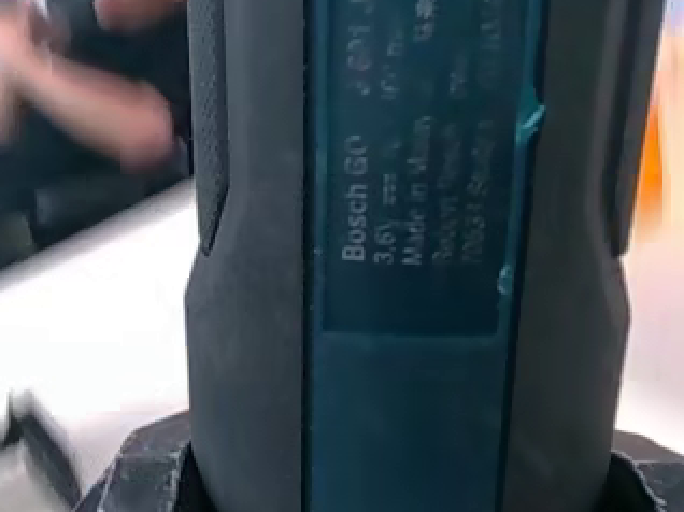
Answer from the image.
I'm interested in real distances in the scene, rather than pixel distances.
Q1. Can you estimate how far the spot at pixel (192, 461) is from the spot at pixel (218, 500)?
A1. My estimate is 5mm.

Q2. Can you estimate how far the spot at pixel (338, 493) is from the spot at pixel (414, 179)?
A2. My estimate is 24mm.

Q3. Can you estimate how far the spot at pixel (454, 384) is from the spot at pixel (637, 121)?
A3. My estimate is 23mm.

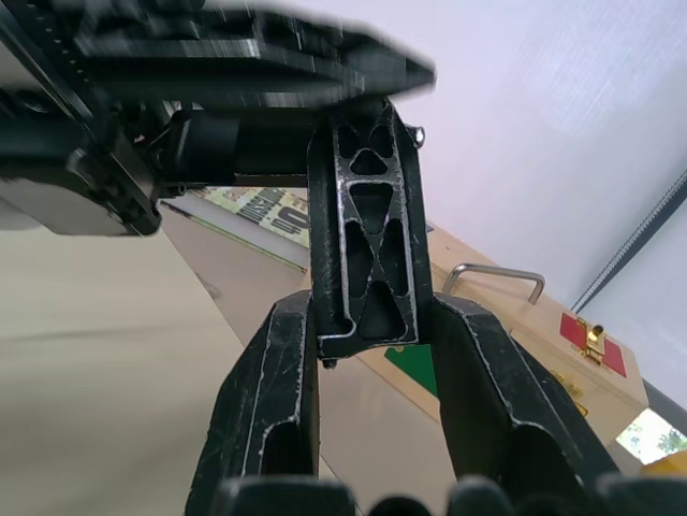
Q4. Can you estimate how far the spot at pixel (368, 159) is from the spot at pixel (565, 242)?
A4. My estimate is 688mm.

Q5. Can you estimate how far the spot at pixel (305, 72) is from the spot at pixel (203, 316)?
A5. My estimate is 327mm.

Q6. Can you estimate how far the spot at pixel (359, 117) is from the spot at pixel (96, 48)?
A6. My estimate is 57mm.

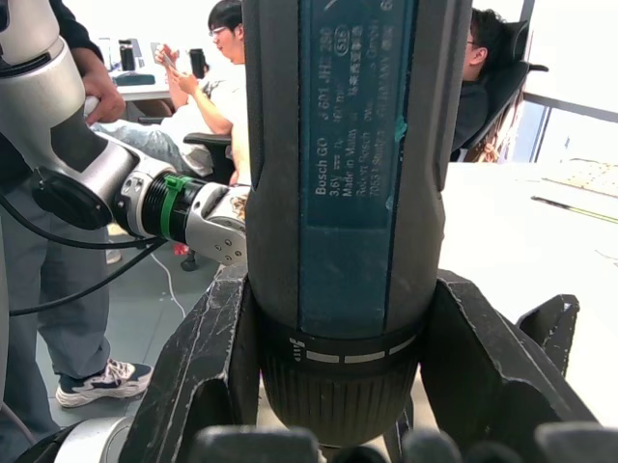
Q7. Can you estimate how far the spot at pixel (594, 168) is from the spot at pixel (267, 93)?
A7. My estimate is 687mm.

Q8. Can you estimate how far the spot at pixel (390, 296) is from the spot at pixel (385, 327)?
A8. My estimate is 7mm.

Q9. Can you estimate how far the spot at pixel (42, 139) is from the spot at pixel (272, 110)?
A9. My estimate is 274mm.

